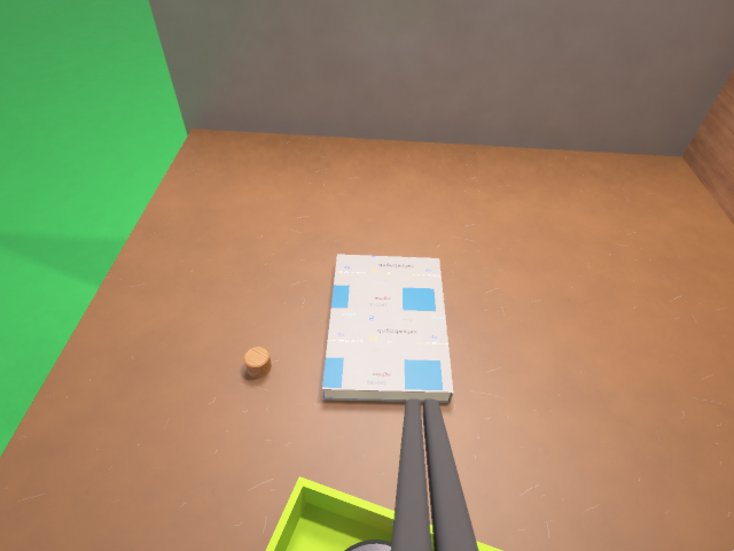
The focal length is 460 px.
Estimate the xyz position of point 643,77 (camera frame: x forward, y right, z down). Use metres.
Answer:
(0.743, 0.461, -0.328)

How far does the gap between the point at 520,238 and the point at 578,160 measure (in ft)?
0.881

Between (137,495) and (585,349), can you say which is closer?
(137,495)

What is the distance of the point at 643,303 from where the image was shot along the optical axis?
59.3cm

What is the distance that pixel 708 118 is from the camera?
0.778 metres

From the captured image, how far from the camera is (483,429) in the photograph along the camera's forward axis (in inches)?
18.60

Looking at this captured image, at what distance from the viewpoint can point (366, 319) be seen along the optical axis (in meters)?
0.540

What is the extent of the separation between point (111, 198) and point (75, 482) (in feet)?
5.178

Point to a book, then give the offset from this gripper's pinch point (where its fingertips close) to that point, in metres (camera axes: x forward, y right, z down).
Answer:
(388,331), offset (0.389, 0.009, 0.023)

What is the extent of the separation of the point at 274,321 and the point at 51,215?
1.540 metres

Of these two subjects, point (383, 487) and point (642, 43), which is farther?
point (642, 43)

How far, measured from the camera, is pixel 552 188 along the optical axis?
0.763 metres

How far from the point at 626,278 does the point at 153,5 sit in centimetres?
79.5

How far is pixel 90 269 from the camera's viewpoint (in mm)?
1534

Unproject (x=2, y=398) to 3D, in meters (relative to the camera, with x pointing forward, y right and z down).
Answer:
(1.224, -0.907, 0.309)

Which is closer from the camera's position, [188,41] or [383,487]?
[383,487]

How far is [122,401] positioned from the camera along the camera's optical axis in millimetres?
492

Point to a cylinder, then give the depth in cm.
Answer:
(257,362), 49.9 cm

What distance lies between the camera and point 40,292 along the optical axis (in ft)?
4.808
